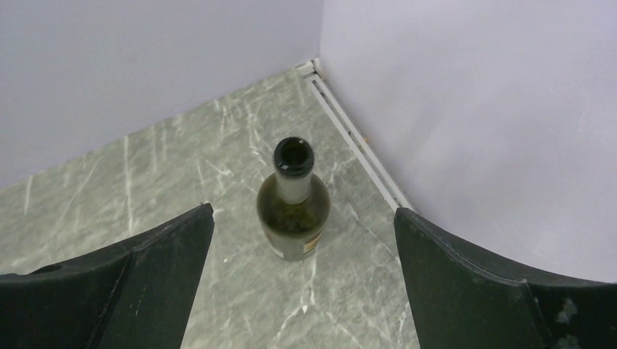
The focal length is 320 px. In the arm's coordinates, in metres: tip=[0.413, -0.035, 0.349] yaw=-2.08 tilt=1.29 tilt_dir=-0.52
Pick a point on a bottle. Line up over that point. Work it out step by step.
Bottle: pixel (292, 195)
Where the gripper would land: (304, 280)
Error right in the picture ≈ -0.010 m
Error up in the picture ≈ 0.043 m
Picture right, in the arm's axes = (cos(yaw), sin(yaw)) = (cos(-2.08), sin(-2.08)) = (-0.487, -0.873)
Picture up, in the arm's axes = (-sin(yaw), cos(yaw)) = (0.873, -0.487)
Move = error right * picture right + error up * picture up = -0.010 * (-0.487, -0.873) + 0.043 * (0.873, -0.487) = (0.042, -0.012) m
Target = tip + move = (0.413, -0.035) + (0.042, -0.012) = (0.455, -0.047) m
Length of the move = sqrt(0.042^2 + (-0.012)^2) = 0.044 m
Lined up before the move (within 0.02 m)? 0.044 >= 0.02, so no
